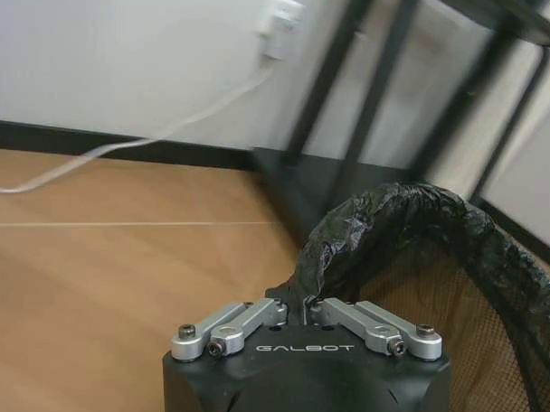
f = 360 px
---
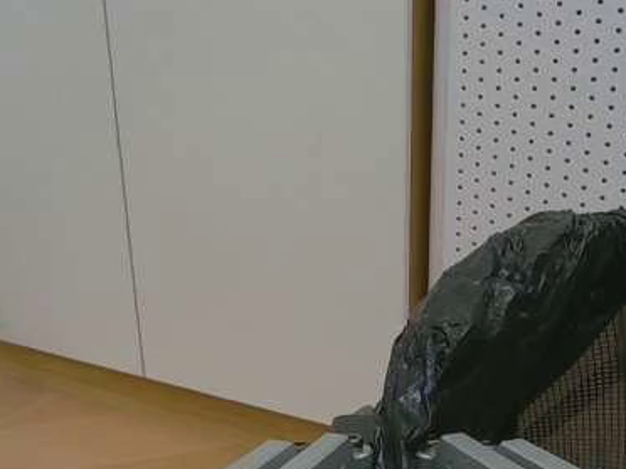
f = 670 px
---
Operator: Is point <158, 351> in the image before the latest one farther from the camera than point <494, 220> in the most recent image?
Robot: no
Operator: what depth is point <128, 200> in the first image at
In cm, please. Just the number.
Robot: 72.2
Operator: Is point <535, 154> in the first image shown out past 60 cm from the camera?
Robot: yes
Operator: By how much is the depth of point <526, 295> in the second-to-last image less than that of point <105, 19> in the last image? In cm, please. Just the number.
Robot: 60.4
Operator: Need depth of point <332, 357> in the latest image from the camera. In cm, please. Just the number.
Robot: 77.5
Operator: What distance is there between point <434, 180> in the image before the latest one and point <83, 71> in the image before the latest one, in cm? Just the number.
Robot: 109.7
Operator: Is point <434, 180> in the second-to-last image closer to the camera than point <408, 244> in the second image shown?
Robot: no
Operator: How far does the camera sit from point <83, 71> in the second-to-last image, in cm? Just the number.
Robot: 69.0
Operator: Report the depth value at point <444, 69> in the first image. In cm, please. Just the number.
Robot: 113.0
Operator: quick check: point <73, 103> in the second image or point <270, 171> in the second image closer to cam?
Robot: point <270, 171> in the second image
